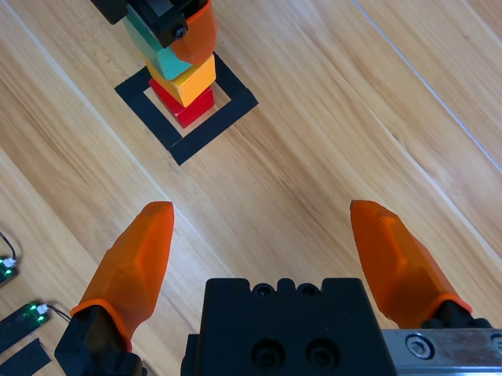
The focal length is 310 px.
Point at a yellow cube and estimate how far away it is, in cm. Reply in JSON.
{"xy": [190, 84], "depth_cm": 23.5}
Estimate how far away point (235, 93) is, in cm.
31.2
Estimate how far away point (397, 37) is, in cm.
32.7
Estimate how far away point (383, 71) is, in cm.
32.3
